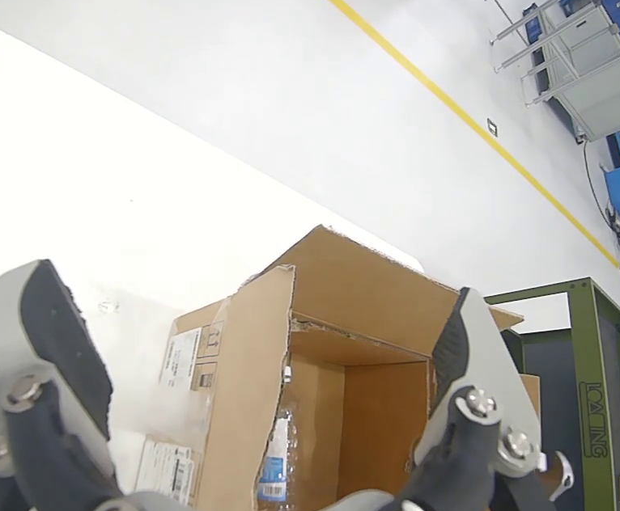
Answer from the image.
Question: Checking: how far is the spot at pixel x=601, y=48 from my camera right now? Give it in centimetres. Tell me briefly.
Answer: The depth of the spot at pixel x=601, y=48 is 327.5 centimetres.

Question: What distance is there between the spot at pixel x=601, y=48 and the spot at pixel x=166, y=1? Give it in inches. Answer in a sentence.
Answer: The vector from the spot at pixel x=601, y=48 to the spot at pixel x=166, y=1 has a length of 138.6 inches.

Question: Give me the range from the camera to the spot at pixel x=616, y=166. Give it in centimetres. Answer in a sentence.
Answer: Looking through the camera, the spot at pixel x=616, y=166 is about 478.8 centimetres away.

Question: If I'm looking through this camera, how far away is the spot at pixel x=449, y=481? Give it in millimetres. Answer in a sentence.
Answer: Looking through the camera, the spot at pixel x=449, y=481 is about 71 millimetres away.

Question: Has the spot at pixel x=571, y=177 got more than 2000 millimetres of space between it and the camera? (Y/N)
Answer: Y

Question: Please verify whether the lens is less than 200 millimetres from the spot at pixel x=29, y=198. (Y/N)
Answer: N

